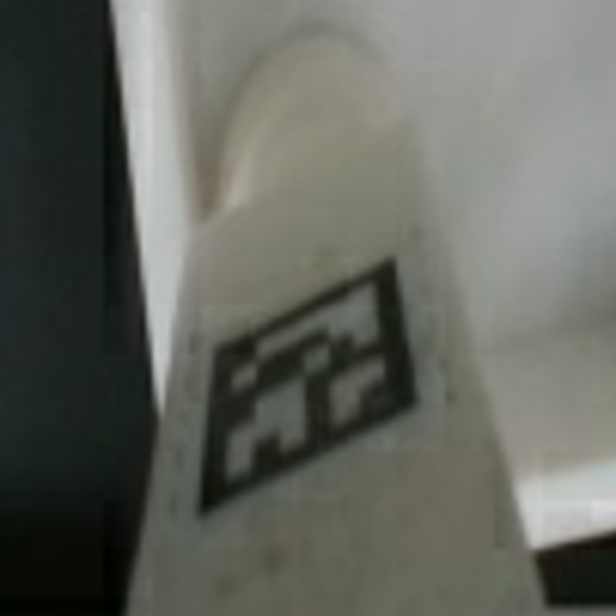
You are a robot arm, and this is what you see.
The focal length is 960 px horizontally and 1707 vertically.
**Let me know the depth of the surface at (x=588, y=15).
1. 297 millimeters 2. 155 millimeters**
2. 155 millimeters

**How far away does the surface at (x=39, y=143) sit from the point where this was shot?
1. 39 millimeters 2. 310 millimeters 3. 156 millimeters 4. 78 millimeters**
3. 156 millimeters

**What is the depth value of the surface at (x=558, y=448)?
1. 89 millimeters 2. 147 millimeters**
2. 147 millimeters

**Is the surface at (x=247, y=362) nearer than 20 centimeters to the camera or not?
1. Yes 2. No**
1. Yes

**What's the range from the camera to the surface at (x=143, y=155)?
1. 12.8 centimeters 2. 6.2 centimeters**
1. 12.8 centimeters

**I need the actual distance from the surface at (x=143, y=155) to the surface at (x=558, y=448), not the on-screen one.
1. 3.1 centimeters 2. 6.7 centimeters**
2. 6.7 centimeters

